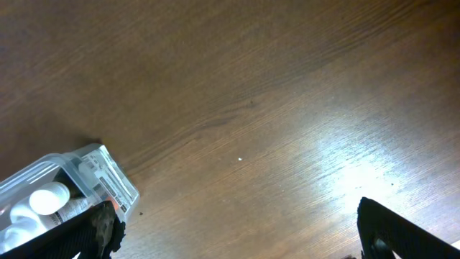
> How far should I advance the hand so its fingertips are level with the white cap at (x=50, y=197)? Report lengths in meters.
around 0.12 meters
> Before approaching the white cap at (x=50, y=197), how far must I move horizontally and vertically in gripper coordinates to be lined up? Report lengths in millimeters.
185 millimeters left; 93 millimeters down
